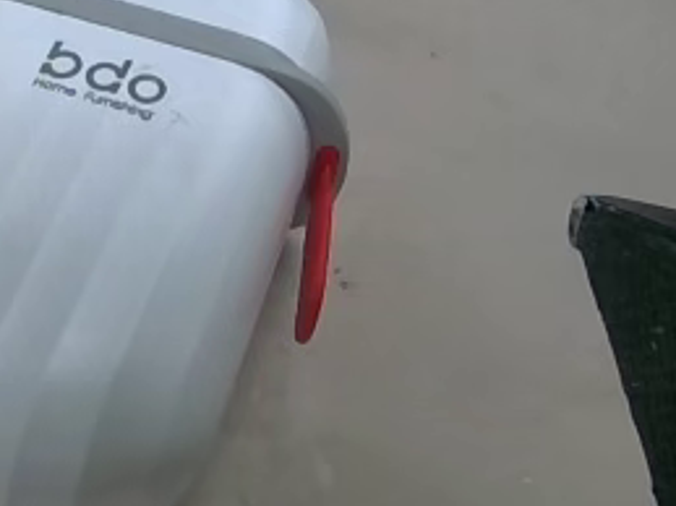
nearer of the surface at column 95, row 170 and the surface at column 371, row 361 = surface at column 95, row 170
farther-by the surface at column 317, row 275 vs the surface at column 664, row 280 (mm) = 61
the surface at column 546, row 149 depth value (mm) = 215
